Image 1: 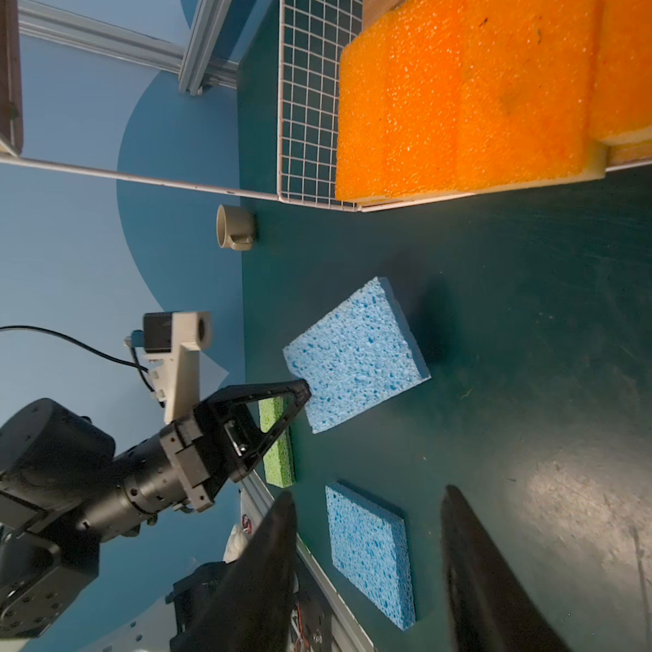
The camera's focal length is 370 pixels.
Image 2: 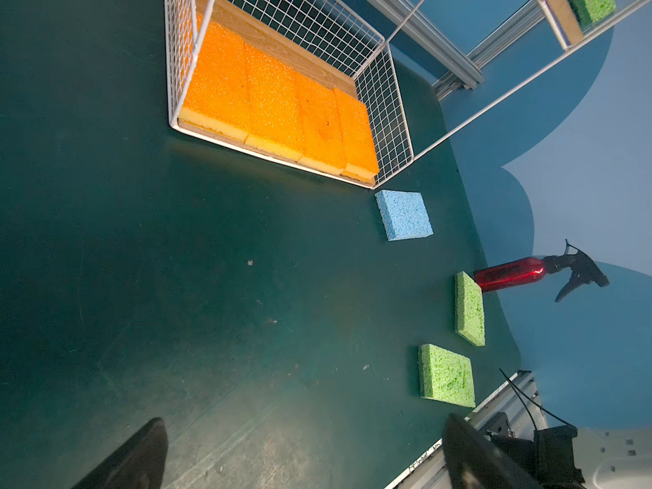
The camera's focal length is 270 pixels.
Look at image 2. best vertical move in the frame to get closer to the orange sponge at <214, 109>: up
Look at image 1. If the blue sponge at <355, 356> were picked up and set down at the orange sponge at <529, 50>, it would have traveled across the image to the right.
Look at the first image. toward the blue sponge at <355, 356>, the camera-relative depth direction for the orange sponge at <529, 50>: farther
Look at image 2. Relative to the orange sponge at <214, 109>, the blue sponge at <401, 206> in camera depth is farther.
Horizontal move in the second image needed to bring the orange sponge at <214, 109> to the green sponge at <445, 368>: right.
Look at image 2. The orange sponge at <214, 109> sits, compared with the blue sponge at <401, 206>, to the left in the photo.
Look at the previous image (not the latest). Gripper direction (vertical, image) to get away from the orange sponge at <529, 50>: down.
